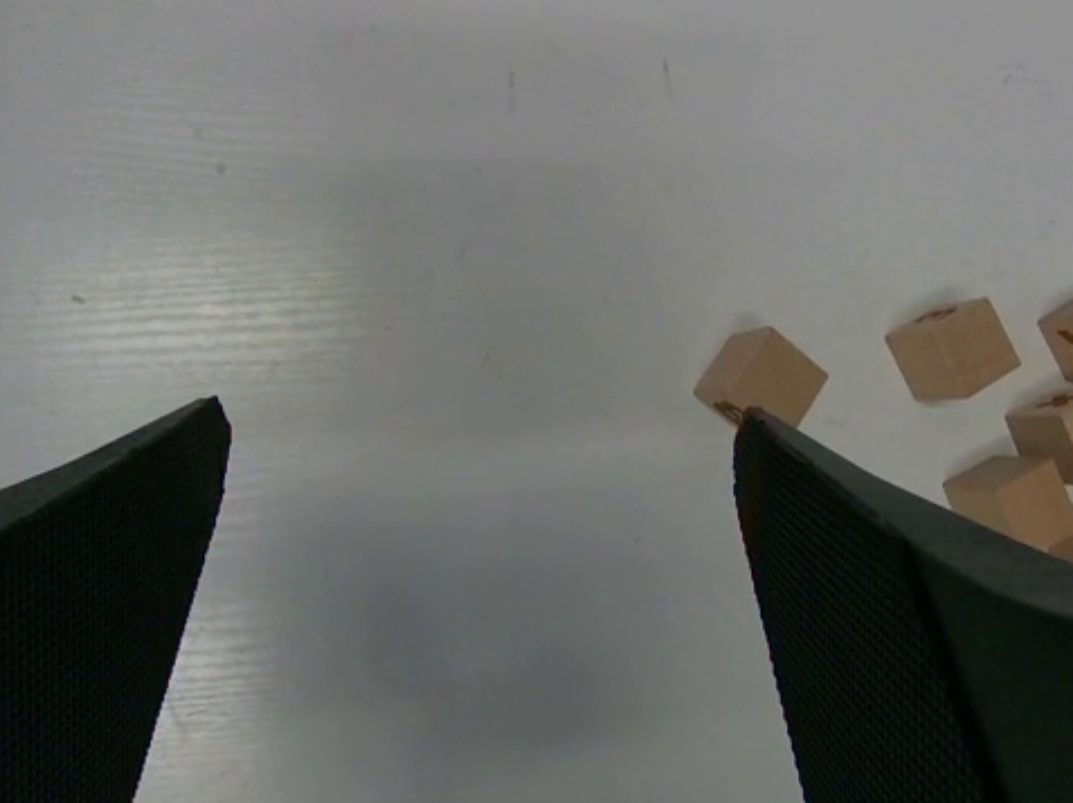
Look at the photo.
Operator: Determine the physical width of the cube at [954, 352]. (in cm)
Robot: My estimate is 4.0 cm.
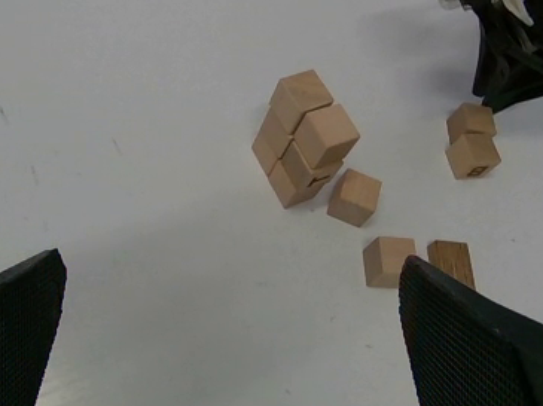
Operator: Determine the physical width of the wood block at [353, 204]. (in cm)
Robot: My estimate is 3.4 cm.
